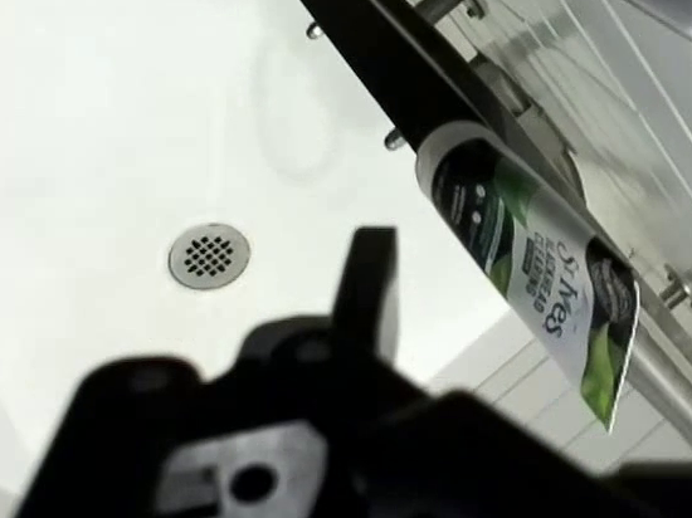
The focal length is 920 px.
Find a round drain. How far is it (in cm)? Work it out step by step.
Position in the image: (210, 257)
Edge pixels: (167, 256), (249, 256)
Size in the image = 249 − 167 = 82 px
True size ≈ 11.8 cm
Depth = focal length × true size / size in the image = 920 × 11.8 / 82 = 132.4 cm
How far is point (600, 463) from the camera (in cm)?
138.5
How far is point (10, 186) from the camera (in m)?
1.188
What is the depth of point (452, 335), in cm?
166.3
